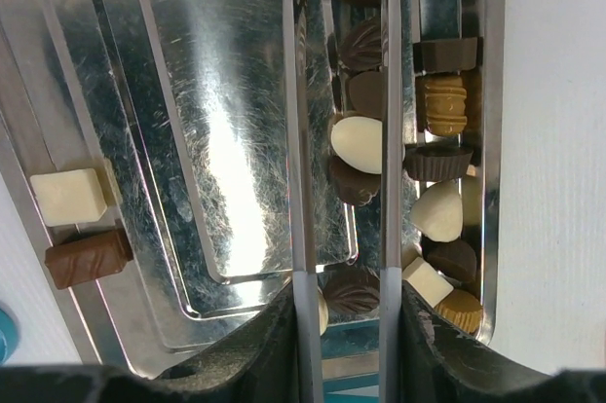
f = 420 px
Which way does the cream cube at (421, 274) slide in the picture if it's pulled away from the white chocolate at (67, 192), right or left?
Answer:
right
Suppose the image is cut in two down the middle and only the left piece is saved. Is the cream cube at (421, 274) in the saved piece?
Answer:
no
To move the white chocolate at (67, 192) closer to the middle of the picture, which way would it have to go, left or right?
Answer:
right
